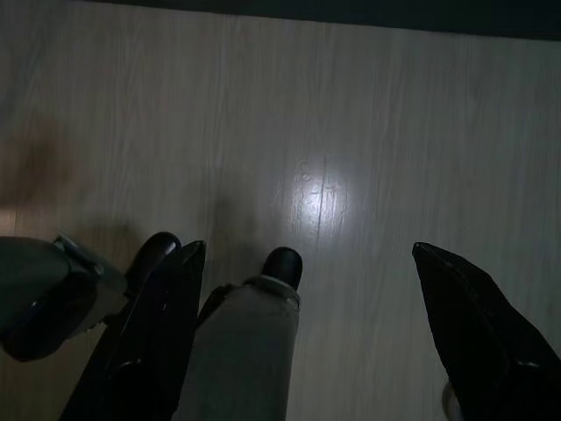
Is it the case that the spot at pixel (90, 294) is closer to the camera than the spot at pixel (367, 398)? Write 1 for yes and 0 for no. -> 1
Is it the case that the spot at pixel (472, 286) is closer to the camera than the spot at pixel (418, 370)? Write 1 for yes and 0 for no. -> 1
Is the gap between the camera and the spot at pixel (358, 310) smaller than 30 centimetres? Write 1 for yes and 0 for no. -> 0
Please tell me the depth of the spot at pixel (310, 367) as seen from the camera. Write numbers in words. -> Sixty-two centimetres
